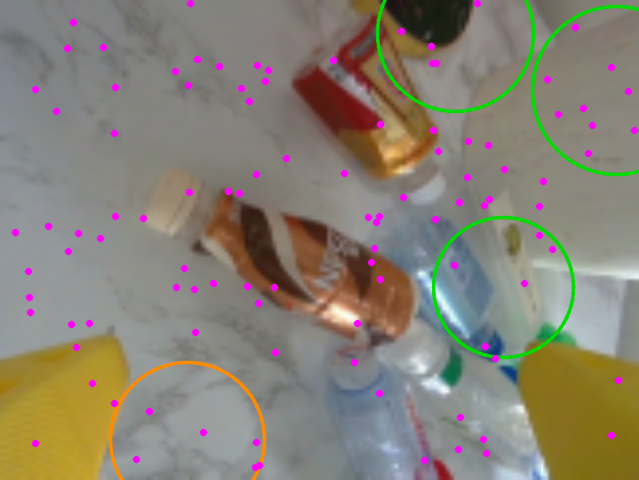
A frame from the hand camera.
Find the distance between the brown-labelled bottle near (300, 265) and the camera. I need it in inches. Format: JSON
{"answer_in": 8.1}
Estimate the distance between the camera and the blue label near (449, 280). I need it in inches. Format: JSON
{"answer_in": 10.7}
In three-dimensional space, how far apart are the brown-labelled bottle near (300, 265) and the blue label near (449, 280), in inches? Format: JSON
{"answer_in": 4.8}
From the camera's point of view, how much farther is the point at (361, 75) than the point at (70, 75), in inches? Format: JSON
{"answer_in": 1.5}
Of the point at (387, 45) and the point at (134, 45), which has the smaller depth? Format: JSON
{"answer": "point at (134, 45)"}
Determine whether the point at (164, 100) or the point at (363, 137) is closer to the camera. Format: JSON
{"answer": "point at (164, 100)"}
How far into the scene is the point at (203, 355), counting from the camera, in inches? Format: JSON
{"answer_in": 8.9}
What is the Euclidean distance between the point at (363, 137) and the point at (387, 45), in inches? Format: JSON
{"answer_in": 2.2}
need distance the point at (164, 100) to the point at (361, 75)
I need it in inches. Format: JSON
{"answer_in": 4.4}
